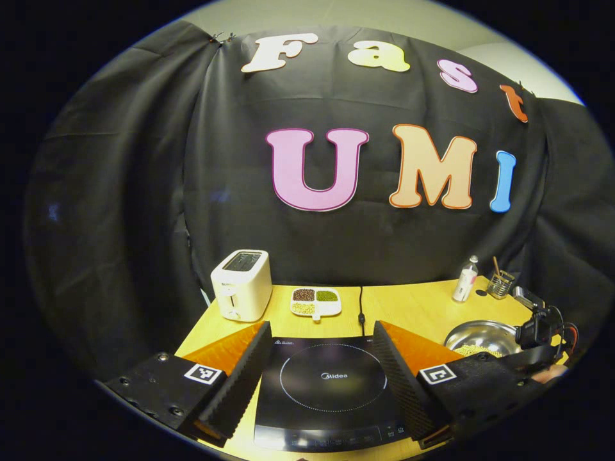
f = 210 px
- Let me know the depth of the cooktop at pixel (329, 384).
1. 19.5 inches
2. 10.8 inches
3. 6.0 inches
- 2
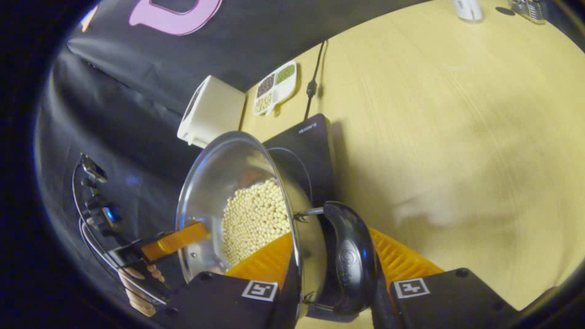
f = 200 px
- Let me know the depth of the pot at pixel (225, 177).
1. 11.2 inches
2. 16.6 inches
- 1
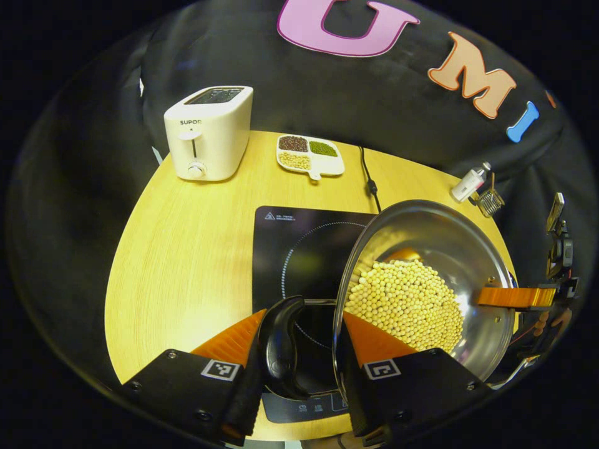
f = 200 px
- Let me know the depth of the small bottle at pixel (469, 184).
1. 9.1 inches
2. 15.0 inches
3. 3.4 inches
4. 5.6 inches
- 2
